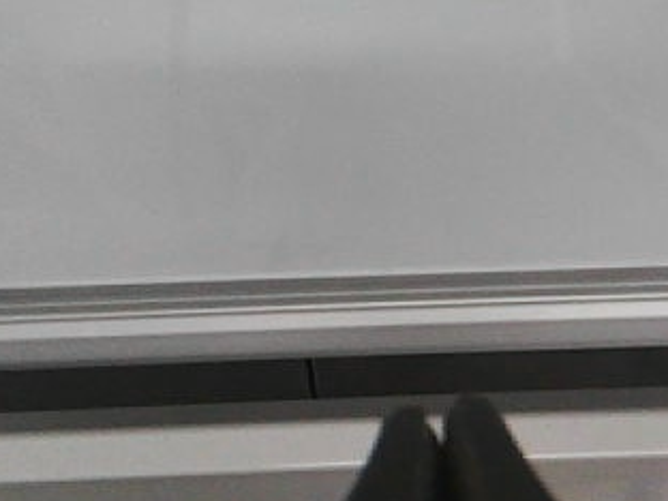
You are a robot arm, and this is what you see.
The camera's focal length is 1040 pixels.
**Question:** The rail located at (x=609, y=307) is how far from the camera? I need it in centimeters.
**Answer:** 24.2

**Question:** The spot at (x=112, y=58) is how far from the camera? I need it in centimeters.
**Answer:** 24.1

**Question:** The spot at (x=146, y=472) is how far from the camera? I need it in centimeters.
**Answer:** 25.7

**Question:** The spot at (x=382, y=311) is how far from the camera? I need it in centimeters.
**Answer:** 24.3

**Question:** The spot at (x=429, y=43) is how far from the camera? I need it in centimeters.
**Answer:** 23.5

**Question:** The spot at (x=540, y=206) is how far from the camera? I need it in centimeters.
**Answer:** 25.9

